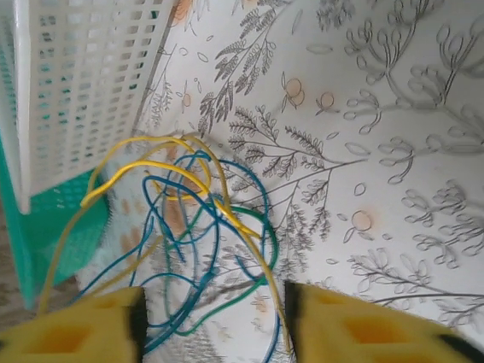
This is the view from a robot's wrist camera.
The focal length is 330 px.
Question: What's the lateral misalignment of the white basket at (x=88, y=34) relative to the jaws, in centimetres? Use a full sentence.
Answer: With respect to the gripper tips, the lateral displacement of the white basket at (x=88, y=34) is 7.3 cm to the left.

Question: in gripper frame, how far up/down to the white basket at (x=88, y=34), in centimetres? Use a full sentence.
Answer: For the arm to point straight at the white basket at (x=88, y=34), its up/down shift in the gripper's frame is 6.3 cm up.

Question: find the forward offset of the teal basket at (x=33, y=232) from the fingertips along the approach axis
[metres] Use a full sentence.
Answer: To be level with the teal basket at (x=33, y=232), the gripper must still advance 0.219 m.

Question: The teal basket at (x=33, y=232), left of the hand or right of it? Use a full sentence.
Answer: In this image, the teal basket at (x=33, y=232) sits on the gripper's left.

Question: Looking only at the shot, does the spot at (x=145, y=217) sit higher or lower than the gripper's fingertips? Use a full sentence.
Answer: In the shot, the spot at (x=145, y=217) appears higher than the gripper's fingertips.

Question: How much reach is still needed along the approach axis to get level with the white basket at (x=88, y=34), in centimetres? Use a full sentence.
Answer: The forward distance from the fingertips along the gripper's pointing direction to the white basket at (x=88, y=34) is 14.1 cm.

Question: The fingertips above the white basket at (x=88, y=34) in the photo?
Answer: No.

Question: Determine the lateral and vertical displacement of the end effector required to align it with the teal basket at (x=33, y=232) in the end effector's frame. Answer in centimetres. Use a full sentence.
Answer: Aligning the claw with the teal basket at (x=33, y=232) in the end effector's frame takes 18.7 cm to the left and 13.1 cm down.

